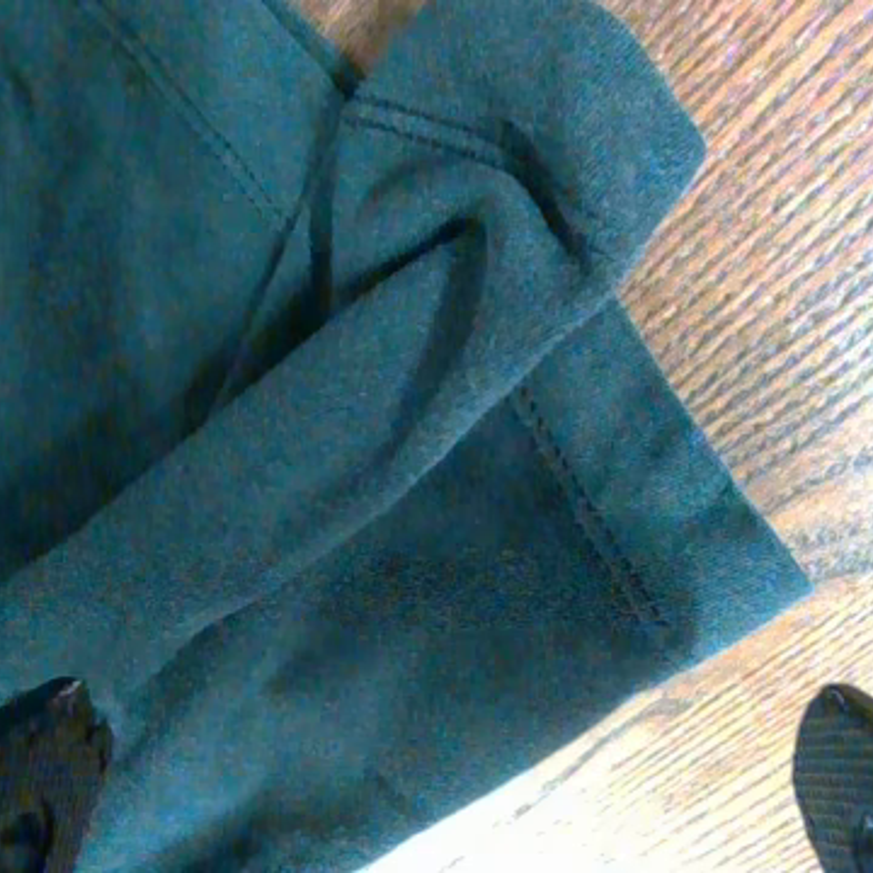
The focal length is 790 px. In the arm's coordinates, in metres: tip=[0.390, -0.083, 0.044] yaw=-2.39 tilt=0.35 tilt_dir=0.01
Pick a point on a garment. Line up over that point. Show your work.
Garment: pixel (37, 415)
Spot straight below the gripper: (517, 582)
Gap right in the picture: about -0.103 m
Gap up in the picture: about 0.025 m
Picture right, in the arm's axes = (cos(yaw), sin(yaw)) = (cos(-2.39), sin(-2.39)) = (-0.731, -0.683)
Picture up, in the arm's axes = (-sin(yaw), cos(yaw)) = (0.683, -0.731)
Move = gap right * picture right + gap up * picture up = -0.103 * (-0.731, -0.683) + 0.025 * (0.683, -0.731) = (0.092, 0.052) m
Goal = tip + move = (0.390, -0.083) + (0.092, 0.052) = (0.482, -0.031) m
Length of the move = sqrt(0.092^2 + 0.052^2) = 0.106 m
Lined up before the move (within 0.02 m)? 0.106 >= 0.02, so no
